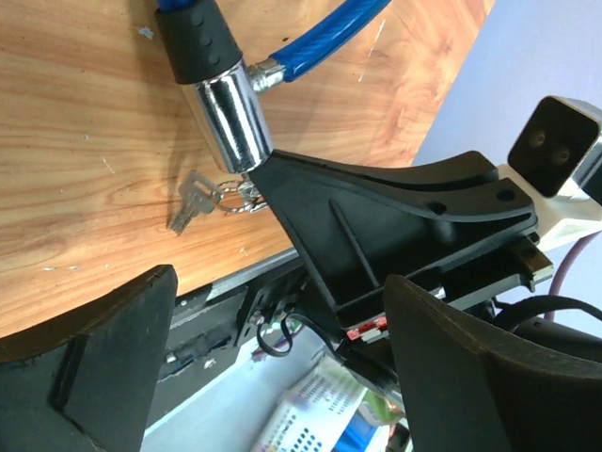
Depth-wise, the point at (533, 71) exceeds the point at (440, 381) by 45.9 cm.
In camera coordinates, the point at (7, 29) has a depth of 10.0 cm.
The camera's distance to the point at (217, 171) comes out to 20.7 cm.
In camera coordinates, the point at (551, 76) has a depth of 54.7 cm.
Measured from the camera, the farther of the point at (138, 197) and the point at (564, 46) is the point at (564, 46).
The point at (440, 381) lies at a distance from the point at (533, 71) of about 58.8 cm.
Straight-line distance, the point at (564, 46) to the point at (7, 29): 62.5 cm.
